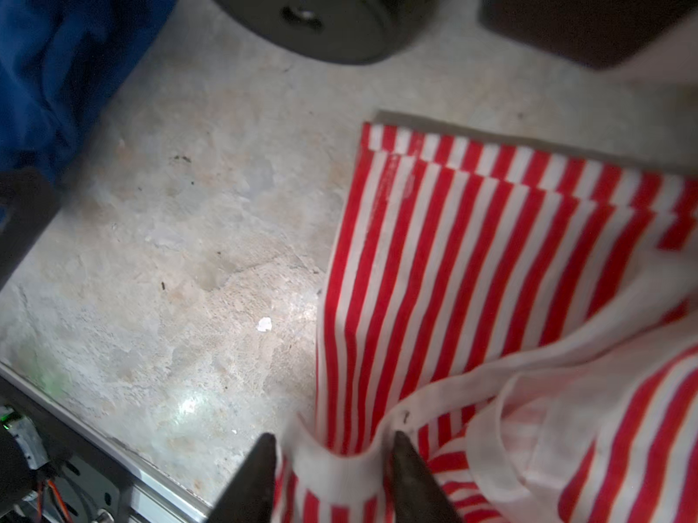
(1) How much distance separates the camera from the surface at (464, 263)?
Solution: 10.7 centimetres
(2) How far back from the lens is the surface at (477, 324)?
Solution: 10.8 centimetres
(3) what is distance of the surface at (562, 286) to the camera
Solution: 10.0 centimetres
(4) how far is it the surface at (178, 86) to the surface at (464, 263)
Solution: 14.5 centimetres
(5) Relative to the camera, is the surface at (547, 100) nearer than the surface at (47, 400)?
Solution: yes
(6) the depth at the surface at (178, 86)?
Solution: 13.5 centimetres
(7) Where along the depth axis is the surface at (210, 323), counting from the camera?
Solution: 15.0 centimetres
(8) What is the true 3D distance from the surface at (47, 400) to the surface at (547, 100)?
Solution: 34.2 centimetres
